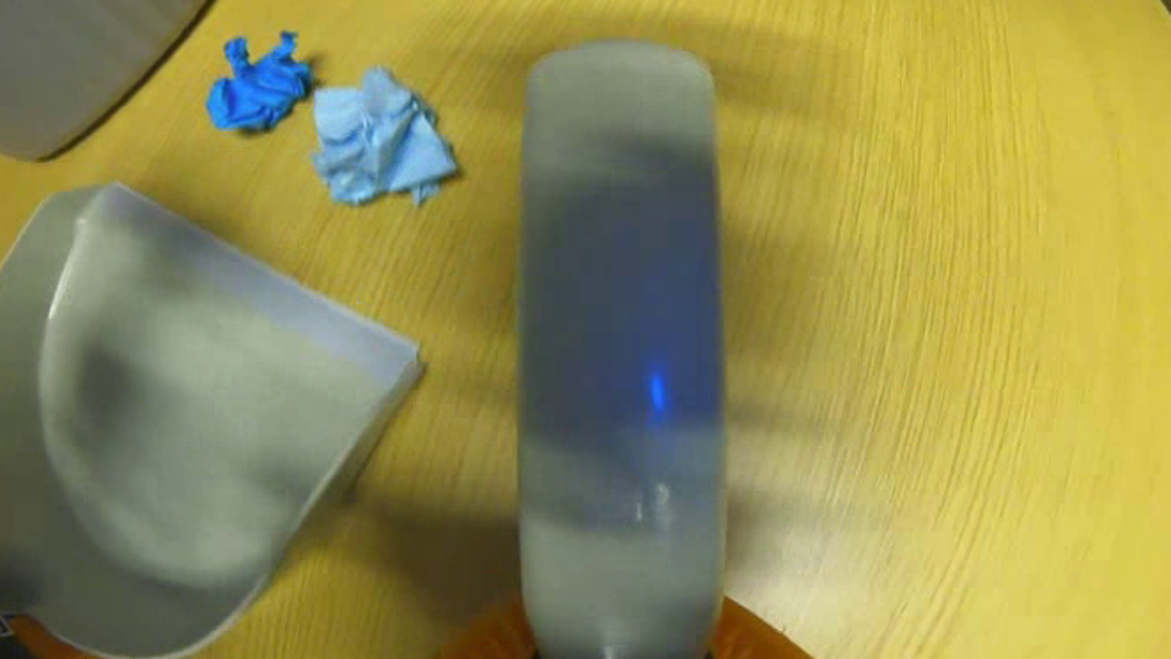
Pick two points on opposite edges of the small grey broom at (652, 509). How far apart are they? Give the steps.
Actual size ≈ 3.4 cm
Edges: (519, 511), (725, 509)
Size in the image = √((725 - 519)² + (511 - 509)²) = 206 px
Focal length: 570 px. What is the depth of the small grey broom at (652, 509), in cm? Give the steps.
Depth = focal length · actual size / size in the image = 570 · 3.4 / 206 = 9.4 cm
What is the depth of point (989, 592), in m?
0.17
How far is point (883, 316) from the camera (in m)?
0.18
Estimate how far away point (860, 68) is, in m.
0.19
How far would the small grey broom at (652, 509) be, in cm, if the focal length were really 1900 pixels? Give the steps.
Depth = focal length · actual size / size in the image = 1900 · 3.4 / 206 = 31.4 cm
